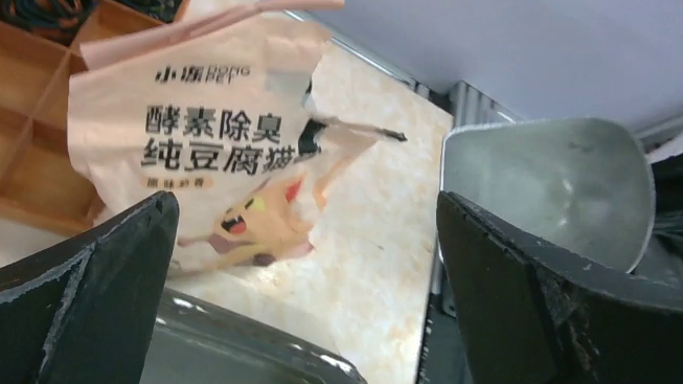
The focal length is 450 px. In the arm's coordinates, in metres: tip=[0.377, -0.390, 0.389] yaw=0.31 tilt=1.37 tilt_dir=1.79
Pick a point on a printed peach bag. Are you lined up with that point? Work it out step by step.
Printed peach bag: at (191, 125)
Spot straight below the gripper: (180, 311)
Gap right in the image ≈ -0.021 m, ignoring height (the point only appears right of the landing spot because of the viewpoint)
Gap up in the image ≈ 0.118 m
Image right, in the arm's axes = (cos(yaw), sin(yaw)) = (cos(0.31), sin(0.31)) = (0.952, 0.305)
Image up, in the arm's axes = (-sin(yaw), cos(yaw)) = (-0.305, 0.952)
Move = gap right × image right + gap up × image up = -0.021 × (0.952, 0.305) + 0.118 × (-0.305, 0.952) = (-0.056, 0.106) m
Goal = tip + move = (0.377, -0.390) + (-0.056, 0.106) = (0.321, -0.284) m
Length of the move = √((-0.056)² + 0.106²) = 0.120 m
Lined up (within 0.02 m)? 0.120 ≥ 0.02, so no
